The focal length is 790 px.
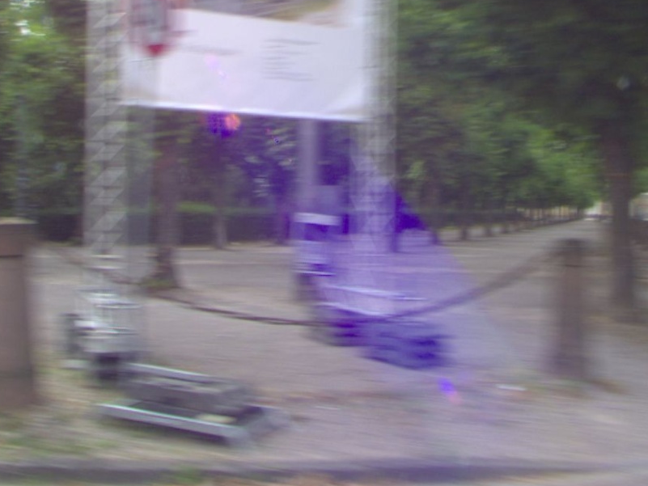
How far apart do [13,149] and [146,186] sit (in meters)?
6.45

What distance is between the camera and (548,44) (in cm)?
1037

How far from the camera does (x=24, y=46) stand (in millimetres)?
17224

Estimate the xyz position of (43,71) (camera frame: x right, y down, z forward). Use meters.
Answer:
(-7.61, -4.47, 21.32)

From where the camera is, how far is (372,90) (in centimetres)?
757

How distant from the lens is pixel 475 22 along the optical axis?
31.1ft

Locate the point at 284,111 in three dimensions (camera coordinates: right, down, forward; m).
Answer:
(-0.37, -1.16, 7.24)

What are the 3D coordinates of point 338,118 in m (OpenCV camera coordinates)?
(0.14, -1.13, 7.42)

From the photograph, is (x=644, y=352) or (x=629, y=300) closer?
(x=644, y=352)

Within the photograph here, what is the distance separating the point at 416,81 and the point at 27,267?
5.97 m

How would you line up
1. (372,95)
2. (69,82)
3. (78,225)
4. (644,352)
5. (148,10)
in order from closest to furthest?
(148,10) → (372,95) → (644,352) → (69,82) → (78,225)

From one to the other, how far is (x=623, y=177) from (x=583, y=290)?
3.72 m

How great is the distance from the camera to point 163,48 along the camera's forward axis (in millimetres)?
5309

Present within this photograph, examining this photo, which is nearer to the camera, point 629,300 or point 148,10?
point 148,10

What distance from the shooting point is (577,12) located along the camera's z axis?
793cm

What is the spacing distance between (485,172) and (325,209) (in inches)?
973

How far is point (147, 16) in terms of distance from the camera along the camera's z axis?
5.11 meters

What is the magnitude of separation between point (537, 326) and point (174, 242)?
19.4ft

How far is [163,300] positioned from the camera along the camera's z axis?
12.0 meters

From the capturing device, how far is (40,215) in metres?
40.0

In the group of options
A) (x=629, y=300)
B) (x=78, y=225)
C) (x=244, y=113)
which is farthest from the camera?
(x=78, y=225)

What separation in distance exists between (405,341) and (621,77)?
4.06 m

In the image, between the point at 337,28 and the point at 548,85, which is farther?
the point at 548,85
